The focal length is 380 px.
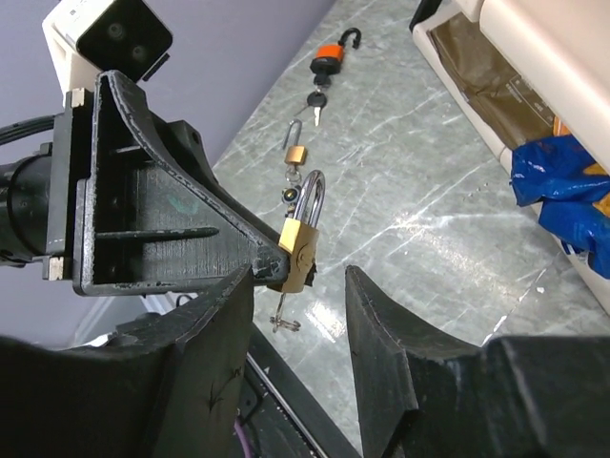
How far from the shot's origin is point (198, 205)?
0.538ft

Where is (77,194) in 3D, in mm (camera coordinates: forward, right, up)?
(158, -100, 14)

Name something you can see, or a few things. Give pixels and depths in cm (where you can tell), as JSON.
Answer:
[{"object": "orange padlock", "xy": [329, 57], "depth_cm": 58.2}, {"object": "hanging key", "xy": [278, 322]}, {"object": "small brass padlock", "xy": [294, 153], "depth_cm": 56.8}]

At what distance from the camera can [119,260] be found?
0.16m

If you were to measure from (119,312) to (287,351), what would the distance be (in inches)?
14.56

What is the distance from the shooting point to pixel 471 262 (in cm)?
40.9

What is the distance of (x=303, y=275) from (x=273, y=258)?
0.076 ft

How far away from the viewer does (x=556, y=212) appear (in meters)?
0.29

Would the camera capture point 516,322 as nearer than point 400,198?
Yes

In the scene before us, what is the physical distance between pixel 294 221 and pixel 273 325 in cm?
37.5

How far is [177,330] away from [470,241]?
0.39 meters

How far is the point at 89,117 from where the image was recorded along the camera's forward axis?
0.17 meters

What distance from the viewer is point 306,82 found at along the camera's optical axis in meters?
0.62

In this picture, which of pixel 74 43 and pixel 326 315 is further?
pixel 326 315

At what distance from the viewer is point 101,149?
16.1 centimetres

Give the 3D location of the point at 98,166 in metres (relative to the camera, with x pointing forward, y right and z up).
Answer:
(0.158, -0.091, 0.026)

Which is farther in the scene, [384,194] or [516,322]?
[384,194]

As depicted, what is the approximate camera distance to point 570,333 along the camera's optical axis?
34.7 cm
